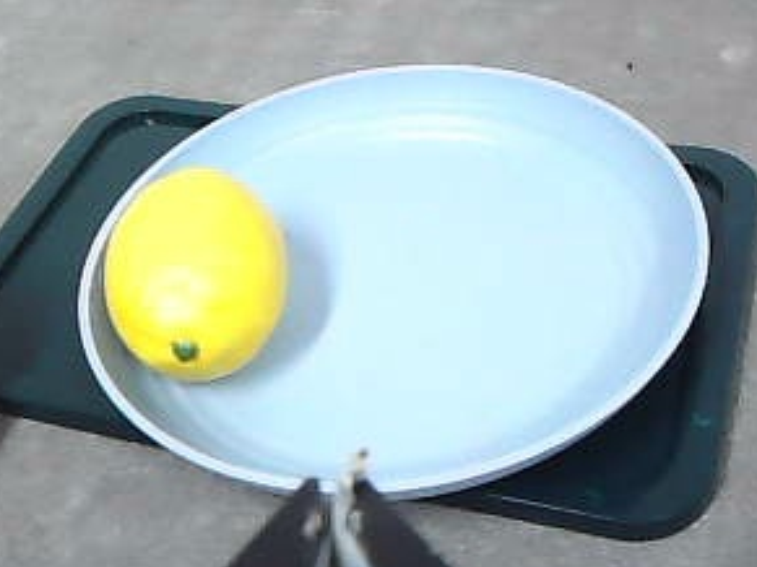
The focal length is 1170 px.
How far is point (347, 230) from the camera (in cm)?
41.1
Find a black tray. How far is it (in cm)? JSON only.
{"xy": [685, 443], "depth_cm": 33.1}
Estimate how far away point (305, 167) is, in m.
0.433
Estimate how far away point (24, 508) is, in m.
0.361
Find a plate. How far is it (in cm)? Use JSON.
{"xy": [524, 248], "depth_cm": 39.0}
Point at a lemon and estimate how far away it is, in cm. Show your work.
Position in the image: (193, 269)
Edge pixels: (134, 353), (257, 199)
Span in the image = √((257 − 134)² + (353 − 199)²) = 197 px
Actual span ≈ 6.2 cm
Distance = focal length × actual span / span in the image = 1170 × 6.2 / 197 = 36.8 cm
